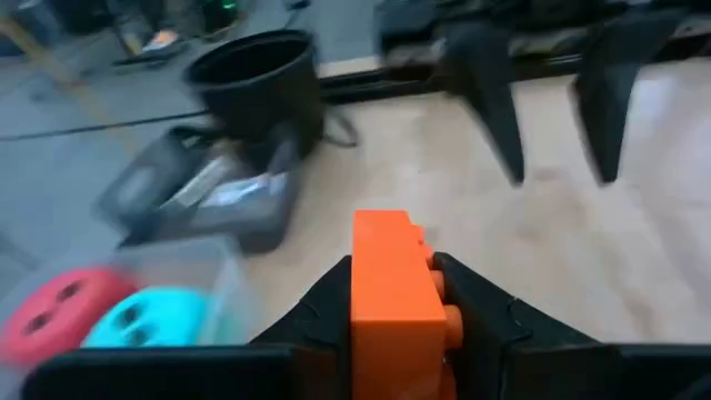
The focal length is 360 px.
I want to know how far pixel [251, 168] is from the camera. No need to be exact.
about 433 millimetres
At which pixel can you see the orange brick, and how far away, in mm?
[391, 293], 77 millimetres
